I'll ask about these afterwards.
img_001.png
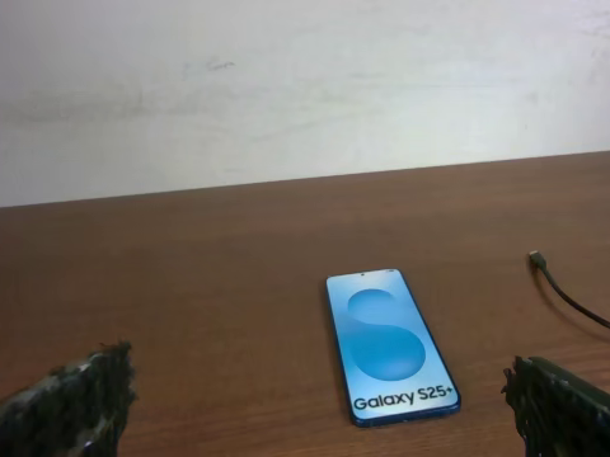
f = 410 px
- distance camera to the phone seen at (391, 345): 32.4 cm
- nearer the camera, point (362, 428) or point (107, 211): point (362, 428)
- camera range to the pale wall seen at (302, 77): 56.5 cm
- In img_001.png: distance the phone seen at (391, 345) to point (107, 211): 44.3 cm
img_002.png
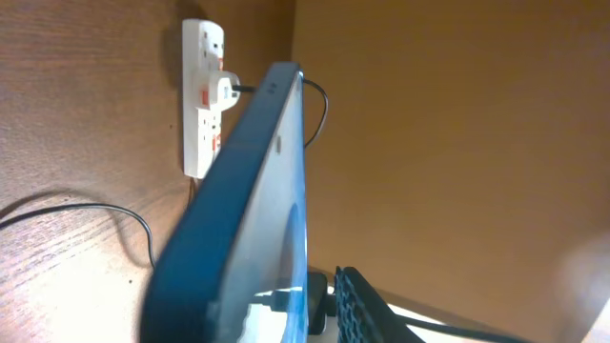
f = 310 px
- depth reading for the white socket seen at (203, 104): 38.0 cm
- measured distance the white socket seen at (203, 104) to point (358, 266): 64.1 cm
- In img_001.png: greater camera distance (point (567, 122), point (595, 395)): point (567, 122)
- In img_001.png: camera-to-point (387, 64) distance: 56.2 cm
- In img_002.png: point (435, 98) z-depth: 67.2 cm
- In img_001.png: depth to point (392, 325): 34.2 cm
